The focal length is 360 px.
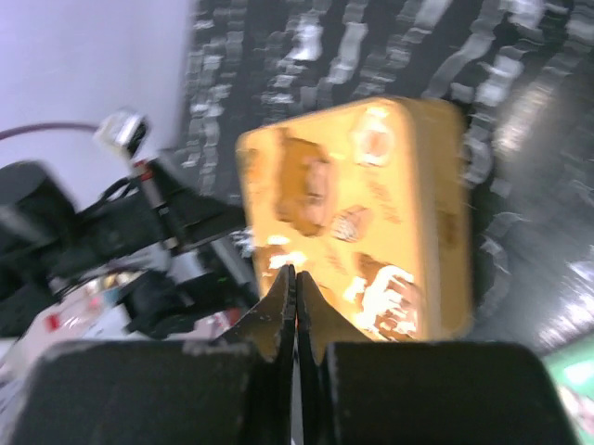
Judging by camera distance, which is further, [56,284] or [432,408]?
[56,284]

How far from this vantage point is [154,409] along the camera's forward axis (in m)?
0.030

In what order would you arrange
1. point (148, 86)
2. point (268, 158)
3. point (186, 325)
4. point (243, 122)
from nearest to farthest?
1. point (268, 158)
2. point (243, 122)
3. point (186, 325)
4. point (148, 86)

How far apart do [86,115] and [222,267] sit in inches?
12.72

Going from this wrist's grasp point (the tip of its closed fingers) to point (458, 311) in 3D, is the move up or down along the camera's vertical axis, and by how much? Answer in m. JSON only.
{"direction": "down", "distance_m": 0.039}

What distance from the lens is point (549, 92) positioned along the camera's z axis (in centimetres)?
20.6

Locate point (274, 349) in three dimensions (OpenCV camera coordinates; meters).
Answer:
(-0.005, 0.023, 0.067)

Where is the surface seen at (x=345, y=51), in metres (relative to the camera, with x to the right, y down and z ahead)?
(0.038, -0.149, 0.307)

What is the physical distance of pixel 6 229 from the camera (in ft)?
0.966

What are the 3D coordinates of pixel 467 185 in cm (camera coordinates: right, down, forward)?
(11.6, -2.8, 25.3)

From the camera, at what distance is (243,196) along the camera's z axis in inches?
18.87

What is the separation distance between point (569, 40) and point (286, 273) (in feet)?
0.660

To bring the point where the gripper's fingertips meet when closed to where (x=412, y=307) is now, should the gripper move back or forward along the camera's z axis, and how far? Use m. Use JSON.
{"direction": "forward", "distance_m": 0.086}

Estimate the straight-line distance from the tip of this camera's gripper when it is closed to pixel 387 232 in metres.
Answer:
0.108

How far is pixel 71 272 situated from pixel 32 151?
338 mm

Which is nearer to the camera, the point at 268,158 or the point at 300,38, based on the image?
the point at 268,158

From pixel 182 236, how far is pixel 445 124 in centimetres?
26.4

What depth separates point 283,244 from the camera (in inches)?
12.81

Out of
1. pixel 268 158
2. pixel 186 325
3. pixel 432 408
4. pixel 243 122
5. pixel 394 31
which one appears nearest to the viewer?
pixel 432 408

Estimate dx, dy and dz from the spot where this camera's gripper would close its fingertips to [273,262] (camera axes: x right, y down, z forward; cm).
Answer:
(-2.4, 1.5, 19.5)

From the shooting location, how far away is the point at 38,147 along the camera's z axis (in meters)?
0.562

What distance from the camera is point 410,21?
0.848 ft

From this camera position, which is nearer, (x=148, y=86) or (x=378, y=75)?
(x=378, y=75)

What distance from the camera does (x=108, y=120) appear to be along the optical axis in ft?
1.202

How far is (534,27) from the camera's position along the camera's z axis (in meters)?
0.205

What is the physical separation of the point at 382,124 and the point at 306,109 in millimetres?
151

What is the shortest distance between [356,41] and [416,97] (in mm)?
74
